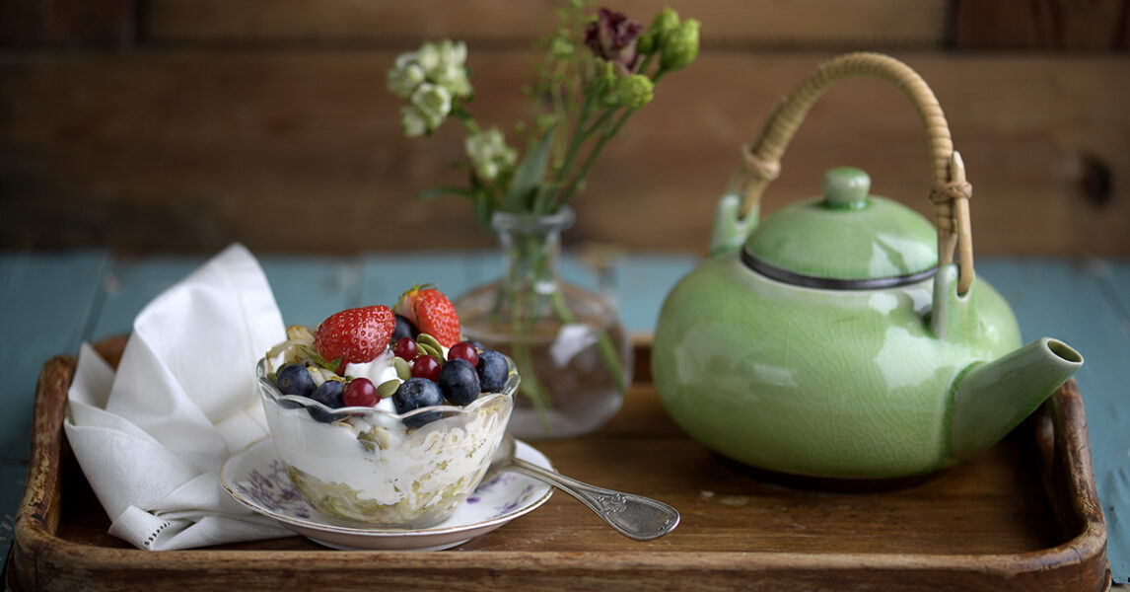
<question>How far off is the white cloth napkin @ x=178, y=409 from whoever took this picture in cm? A rough figure will do.</question>
<answer>83 cm</answer>
<question>Depth reading at the glass vase @ x=548, y=333 in cm? A rough figure will do.</question>
<answer>92 cm</answer>
<question>At what distance from the camera does the glass dessert bowl @ x=387, y=410 appear in cm? A rough figure will do.</question>
<answer>74 cm</answer>
<question>How far from the green teapot @ x=849, y=318 is the white cloth napkin @ x=178, y=409 in cm? A rough figure will do.</question>
<answer>33 cm</answer>
<question>Less than 100 cm from the camera: is that where the teapot lid @ x=845, y=240 is? (Y/N)</question>
<answer>Y</answer>
<question>What's the spatial distance between the glass dessert bowl @ x=387, y=410 and the teapot lid @ x=845, y=240 in cm? A rough figure will do.</question>
<answer>25 cm</answer>
<question>what depth is the green teapot @ x=849, y=318 at
[cm] A rough figure will do.</question>
<answer>81 cm</answer>
